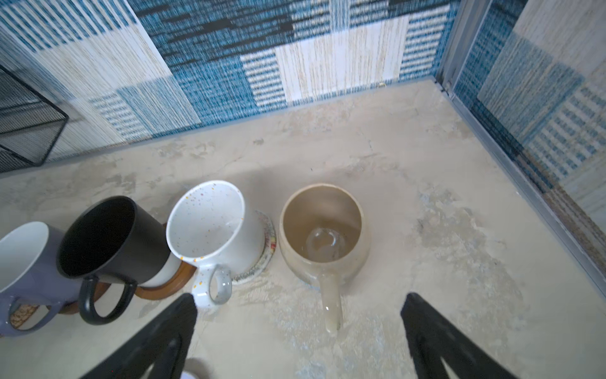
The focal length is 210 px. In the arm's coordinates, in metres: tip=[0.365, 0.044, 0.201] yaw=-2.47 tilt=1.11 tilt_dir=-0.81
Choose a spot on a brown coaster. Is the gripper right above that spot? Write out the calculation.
Brown coaster: pixel (152, 294)
Going straight down, the gripper lands at: (326, 337)
Gap right in the image ≈ -0.234 m
Gap up in the image ≈ 0.051 m
Image right, in the arm's axes = (cos(yaw), sin(yaw)) = (cos(-2.47), sin(-2.47)) = (-0.783, -0.622)
Image up, in the arm's axes = (-sin(yaw), cos(yaw)) = (0.622, -0.783)
Move = gap right · image right + gap up · image up = -0.234 · (-0.783, -0.622) + 0.051 · (0.622, -0.783) = (0.215, 0.106) m
New position = tip + move = (0.365, 0.044) + (0.215, 0.106) = (0.580, 0.150) m
Distance to move = √(0.215² + 0.106²) = 0.240 m
Lined up (within 0.02 m)? 0.240 ≥ 0.02, so no
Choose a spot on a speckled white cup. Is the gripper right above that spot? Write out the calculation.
Speckled white cup: pixel (222, 258)
Going straight down, the gripper lands at: (326, 337)
Gap right in the image ≈ -0.095 m
Gap up in the image ≈ 0.060 m
Image right, in the arm's axes = (cos(yaw), sin(yaw)) = (cos(-2.47), sin(-2.47)) = (-0.783, -0.622)
Image up, in the arm's axes = (-sin(yaw), cos(yaw)) = (0.622, -0.783)
Move = gap right · image right + gap up · image up = -0.095 · (-0.783, -0.622) + 0.060 · (0.622, -0.783) = (0.112, 0.012) m
New position = tip + move = (0.365, 0.044) + (0.112, 0.012) = (0.477, 0.056) m
Distance to move = √(0.112² + 0.012²) = 0.113 m
Lined up (within 0.02 m)? 0.113 ≥ 0.02, so no
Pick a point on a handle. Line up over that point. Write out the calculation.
Handle: pixel (89, 313)
Going straight down, the gripper lands at: (326, 337)
Gap right in the image ≈ -0.229 m
Gap up in the image ≈ 0.019 m
Image right, in the arm's axes = (cos(yaw), sin(yaw)) = (cos(-2.47), sin(-2.47)) = (-0.783, -0.622)
Image up, in the arm's axes = (-sin(yaw), cos(yaw)) = (0.622, -0.783)
Move = gap right · image right + gap up · image up = -0.229 · (-0.783, -0.622) + 0.019 · (0.622, -0.783) = (0.191, 0.128) m
New position = tip + move = (0.365, 0.044) + (0.191, 0.128) = (0.556, 0.172) m
Distance to move = √(0.191² + 0.128²) = 0.230 m
Lined up to begin with (within 0.02 m)? 0.230 ≥ 0.02, so no
